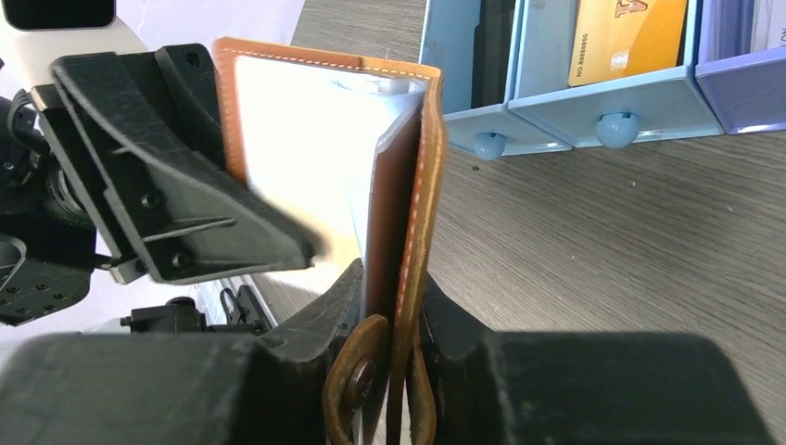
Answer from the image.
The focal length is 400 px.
In the photo, the orange credit card is found to the right of the gripper.
The orange credit card lies ahead of the gripper tips, along the gripper axis, by 13.0cm.
